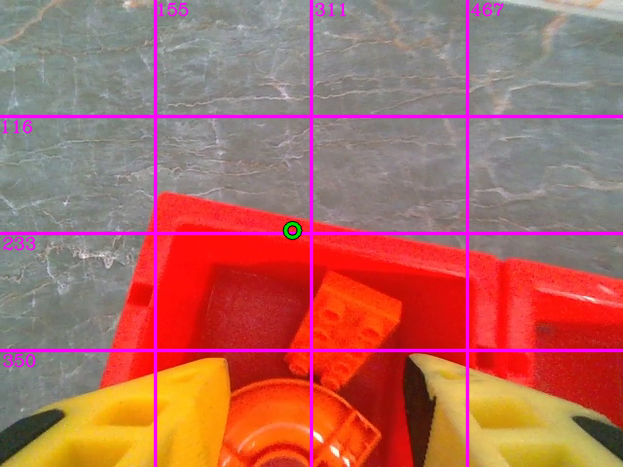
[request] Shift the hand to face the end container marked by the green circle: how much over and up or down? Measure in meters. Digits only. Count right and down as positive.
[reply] -0.007, -0.017
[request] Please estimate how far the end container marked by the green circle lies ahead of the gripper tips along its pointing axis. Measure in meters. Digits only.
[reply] 0.047
